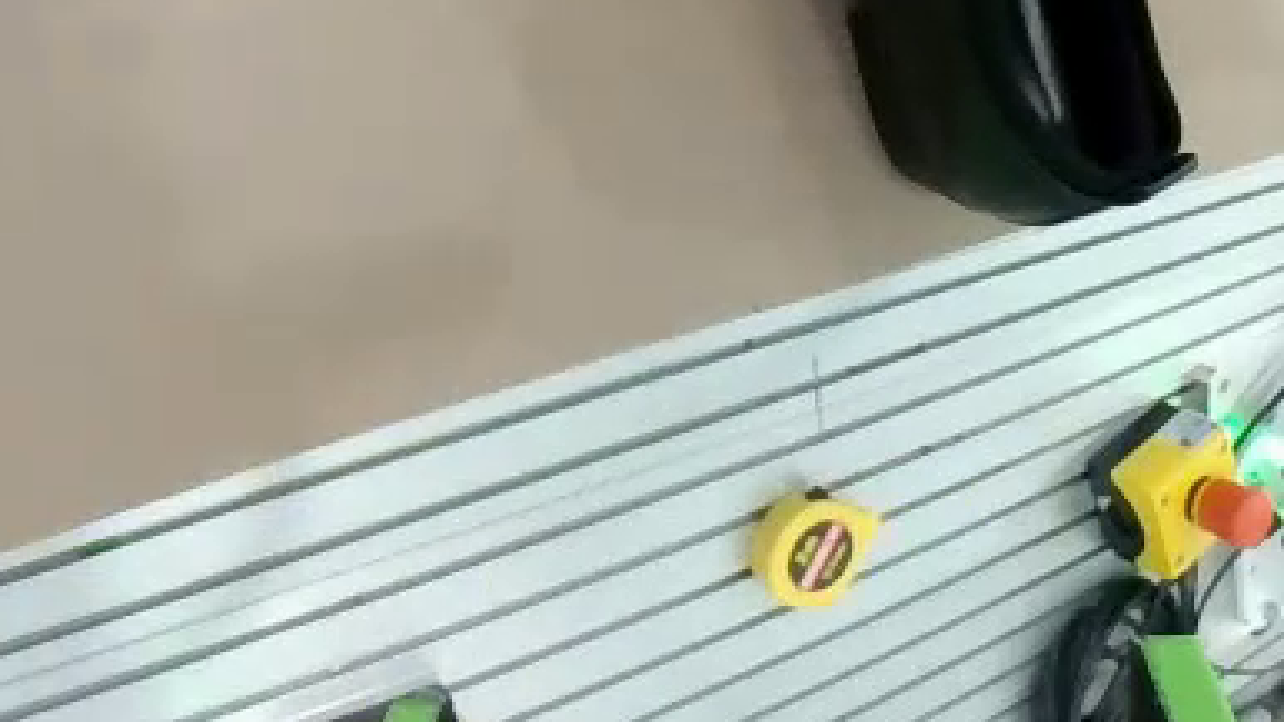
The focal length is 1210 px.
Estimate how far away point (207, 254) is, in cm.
30.2
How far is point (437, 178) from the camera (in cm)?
33.6
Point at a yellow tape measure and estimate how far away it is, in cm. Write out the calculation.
Pixel: (813, 540)
Edges: (782, 604), (830, 498)
Size in the image = √((830 − 782)² + (604 − 498)²) = 116 px
Real size ≈ 6.0 cm
Depth = focal length × real size ÷ size in the image = 1210 × 6.0 ÷ 116 = 62.6 cm
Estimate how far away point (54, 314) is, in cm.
28.0
